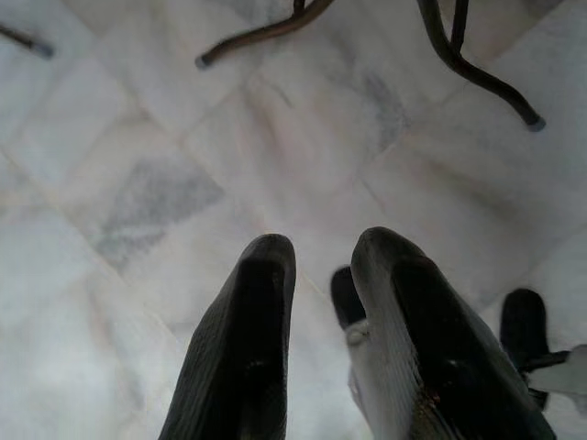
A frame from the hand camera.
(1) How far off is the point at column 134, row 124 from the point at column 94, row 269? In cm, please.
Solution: 29.1 centimetres
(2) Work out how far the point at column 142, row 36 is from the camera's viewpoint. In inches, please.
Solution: 31.4 inches
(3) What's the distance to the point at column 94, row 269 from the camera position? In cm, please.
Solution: 69.0 centimetres
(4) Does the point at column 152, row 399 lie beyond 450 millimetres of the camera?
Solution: yes
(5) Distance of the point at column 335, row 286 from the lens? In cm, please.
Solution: 63.1 centimetres
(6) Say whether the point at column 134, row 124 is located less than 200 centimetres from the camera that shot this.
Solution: yes
